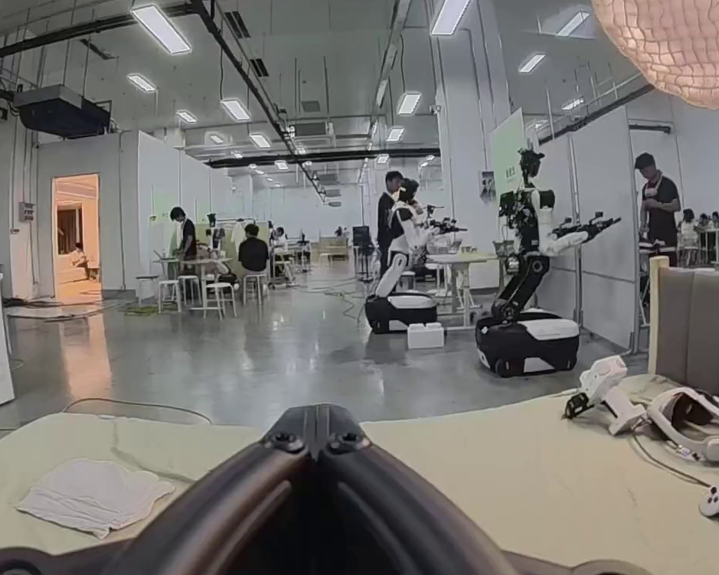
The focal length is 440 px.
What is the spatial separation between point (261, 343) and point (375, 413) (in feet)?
6.767

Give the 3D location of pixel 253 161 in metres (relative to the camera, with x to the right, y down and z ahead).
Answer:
(-1.825, -2.162, 7.131)

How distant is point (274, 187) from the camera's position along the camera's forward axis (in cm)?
738.9

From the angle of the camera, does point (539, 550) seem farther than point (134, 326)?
No

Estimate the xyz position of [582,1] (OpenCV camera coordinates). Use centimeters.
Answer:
(418.1, -495.9, 601.8)

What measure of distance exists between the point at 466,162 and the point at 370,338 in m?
3.304

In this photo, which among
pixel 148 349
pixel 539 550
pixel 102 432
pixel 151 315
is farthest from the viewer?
pixel 151 315

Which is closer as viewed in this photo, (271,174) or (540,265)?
(540,265)

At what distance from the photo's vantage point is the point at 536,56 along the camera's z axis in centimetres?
712.8

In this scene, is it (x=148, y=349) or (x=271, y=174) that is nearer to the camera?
(x=148, y=349)

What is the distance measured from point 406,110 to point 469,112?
153.0 centimetres

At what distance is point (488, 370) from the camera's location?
3016 millimetres

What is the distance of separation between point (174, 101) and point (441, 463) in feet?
26.069

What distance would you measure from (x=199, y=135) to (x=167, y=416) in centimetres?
629.7

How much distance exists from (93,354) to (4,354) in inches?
60.16

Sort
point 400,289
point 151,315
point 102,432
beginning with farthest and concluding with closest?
point 151,315 → point 400,289 → point 102,432

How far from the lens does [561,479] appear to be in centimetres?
80.2

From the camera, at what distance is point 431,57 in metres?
6.645

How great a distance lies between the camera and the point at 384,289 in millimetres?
4420

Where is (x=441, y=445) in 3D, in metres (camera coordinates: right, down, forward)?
(0.204, 0.393, 1.027)

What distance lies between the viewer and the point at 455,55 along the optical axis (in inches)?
238.30

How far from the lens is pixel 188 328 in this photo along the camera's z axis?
4.851m

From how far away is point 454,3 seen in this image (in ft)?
12.747
